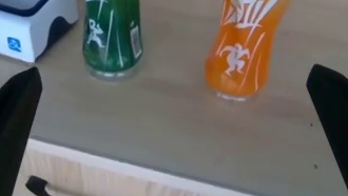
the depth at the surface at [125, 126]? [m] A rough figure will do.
about 0.37 m
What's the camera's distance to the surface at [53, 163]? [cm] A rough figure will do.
about 37 cm
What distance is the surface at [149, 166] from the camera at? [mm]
about 337 mm
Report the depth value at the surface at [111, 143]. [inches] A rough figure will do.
about 14 in
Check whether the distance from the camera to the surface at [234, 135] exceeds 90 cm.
no
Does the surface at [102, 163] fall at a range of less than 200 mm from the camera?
no
